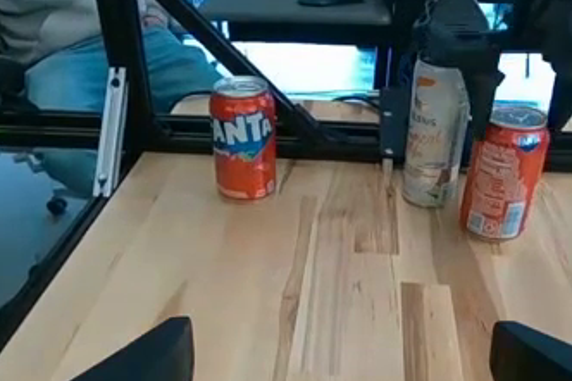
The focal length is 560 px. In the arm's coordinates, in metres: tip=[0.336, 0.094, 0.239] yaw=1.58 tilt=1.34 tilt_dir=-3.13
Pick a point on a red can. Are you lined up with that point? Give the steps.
Red can: at (509, 156)
Going straight down, the gripper lands: below the picture
Offset right in the picture: about 0.164 m
Offset up in the picture: about 0.368 m
Picture right, in the arm's axes = (cos(yaw), sin(yaw)) = (cos(1.58), sin(1.58)) = (-0.009, 1.000)
Picture up, in the arm's axes = (-sin(yaw), cos(yaw)) = (-1.000, -0.009)
Move = offset right * picture right + offset up * picture up = 0.164 * (-0.009, 1.000) + 0.368 * (-1.000, -0.009) = (-0.369, 0.161) m
New position = tip + move = (0.336, 0.094) + (-0.369, 0.161) = (-0.033, 0.255) m
Length of the move = sqrt((-0.369)^2 + 0.161^2) = 0.403 m
Lined up (within 0.02 m)? 0.403 >= 0.02, so no
